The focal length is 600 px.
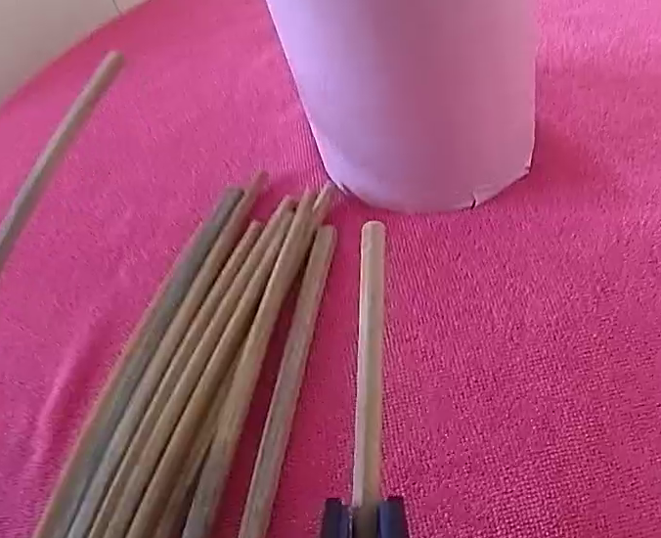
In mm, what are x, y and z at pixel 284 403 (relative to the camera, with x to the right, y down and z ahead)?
(-13, 36, 162)

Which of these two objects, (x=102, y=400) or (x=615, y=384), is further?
(x=102, y=400)

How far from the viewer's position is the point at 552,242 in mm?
179

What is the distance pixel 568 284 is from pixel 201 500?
0.394ft

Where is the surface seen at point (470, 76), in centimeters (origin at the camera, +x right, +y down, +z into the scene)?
(3.8, -5.4, 15.8)

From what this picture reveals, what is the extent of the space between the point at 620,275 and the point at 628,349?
0.083ft

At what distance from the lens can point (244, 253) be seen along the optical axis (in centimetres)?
20.1

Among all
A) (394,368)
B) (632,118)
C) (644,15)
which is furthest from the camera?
(644,15)

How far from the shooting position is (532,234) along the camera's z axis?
182 mm

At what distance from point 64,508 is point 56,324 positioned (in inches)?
2.92

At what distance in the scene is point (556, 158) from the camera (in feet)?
0.65

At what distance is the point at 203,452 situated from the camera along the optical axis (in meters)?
0.16

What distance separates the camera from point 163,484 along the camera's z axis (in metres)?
0.15

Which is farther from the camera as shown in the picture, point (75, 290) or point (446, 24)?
point (75, 290)

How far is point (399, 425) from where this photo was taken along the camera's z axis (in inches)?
6.07

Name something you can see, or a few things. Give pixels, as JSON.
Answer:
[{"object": "single curved chopstick", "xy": [5, 240]}]

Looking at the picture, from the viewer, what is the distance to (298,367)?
16.9 centimetres

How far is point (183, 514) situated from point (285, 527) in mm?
30
